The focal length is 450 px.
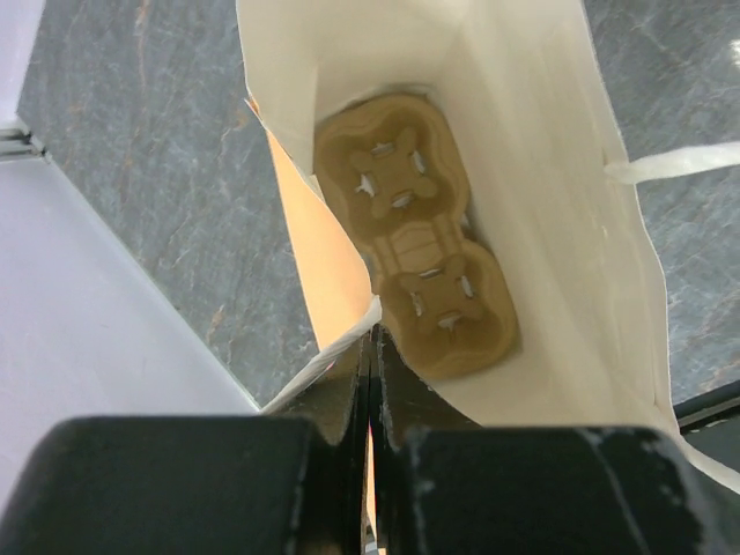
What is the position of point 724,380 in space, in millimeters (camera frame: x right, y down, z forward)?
(262, 77, 338)

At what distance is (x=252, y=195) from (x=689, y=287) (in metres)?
0.393

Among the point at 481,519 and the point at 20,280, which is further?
the point at 20,280

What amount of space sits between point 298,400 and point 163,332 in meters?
0.612

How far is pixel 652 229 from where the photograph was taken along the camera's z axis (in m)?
0.324

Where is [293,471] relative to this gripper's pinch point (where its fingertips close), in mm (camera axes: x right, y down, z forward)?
(-4, -5, -117)

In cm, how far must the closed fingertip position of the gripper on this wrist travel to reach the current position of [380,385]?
5.5

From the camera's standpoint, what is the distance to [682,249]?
1.049 ft

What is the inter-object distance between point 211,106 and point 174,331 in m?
0.320

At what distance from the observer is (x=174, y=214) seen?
1.723 feet

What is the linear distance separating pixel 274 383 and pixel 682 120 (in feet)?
1.558

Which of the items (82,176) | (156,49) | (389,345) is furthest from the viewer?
(82,176)

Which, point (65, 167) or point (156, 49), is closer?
point (156, 49)

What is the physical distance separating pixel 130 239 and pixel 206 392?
0.226 metres

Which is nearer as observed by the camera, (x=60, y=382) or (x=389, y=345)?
(x=389, y=345)

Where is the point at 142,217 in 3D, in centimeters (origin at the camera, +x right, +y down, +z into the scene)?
(-28.6, -7.5, 55.0)

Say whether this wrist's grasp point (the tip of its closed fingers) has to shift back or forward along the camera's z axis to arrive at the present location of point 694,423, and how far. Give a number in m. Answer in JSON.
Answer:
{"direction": "forward", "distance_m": 0.209}

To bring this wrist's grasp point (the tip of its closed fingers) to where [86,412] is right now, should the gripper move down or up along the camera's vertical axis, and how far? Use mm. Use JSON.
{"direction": "down", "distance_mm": 135}

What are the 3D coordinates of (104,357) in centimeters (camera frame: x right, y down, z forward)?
(-34.2, 9.9, 56.5)

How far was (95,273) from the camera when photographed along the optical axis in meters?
0.617

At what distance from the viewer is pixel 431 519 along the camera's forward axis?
0.100 ft

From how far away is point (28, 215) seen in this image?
59.8cm

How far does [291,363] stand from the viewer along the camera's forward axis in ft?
1.730

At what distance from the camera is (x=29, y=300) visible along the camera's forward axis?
21.38 inches

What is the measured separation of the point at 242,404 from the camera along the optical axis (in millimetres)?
599

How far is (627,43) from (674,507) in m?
0.344

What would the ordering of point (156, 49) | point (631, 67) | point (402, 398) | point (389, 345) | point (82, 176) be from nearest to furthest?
point (402, 398) → point (389, 345) → point (631, 67) → point (156, 49) → point (82, 176)
